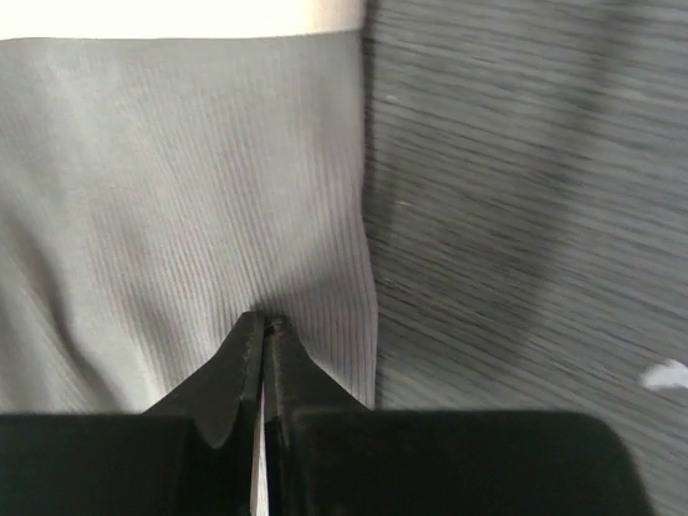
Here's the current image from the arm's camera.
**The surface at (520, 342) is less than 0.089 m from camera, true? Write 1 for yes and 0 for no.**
0

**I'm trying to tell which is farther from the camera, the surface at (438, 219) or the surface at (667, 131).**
The surface at (438, 219)

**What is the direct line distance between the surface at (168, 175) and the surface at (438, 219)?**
0.07 m

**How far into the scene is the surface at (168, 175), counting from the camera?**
0.14 m

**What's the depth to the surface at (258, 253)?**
0.14 m

